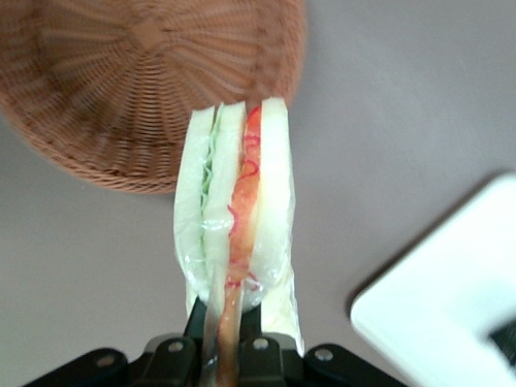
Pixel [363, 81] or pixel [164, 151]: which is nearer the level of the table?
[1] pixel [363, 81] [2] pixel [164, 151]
[1]

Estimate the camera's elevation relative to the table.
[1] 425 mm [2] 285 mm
[1]

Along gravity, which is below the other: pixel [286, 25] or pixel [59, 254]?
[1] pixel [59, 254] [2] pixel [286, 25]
[1]

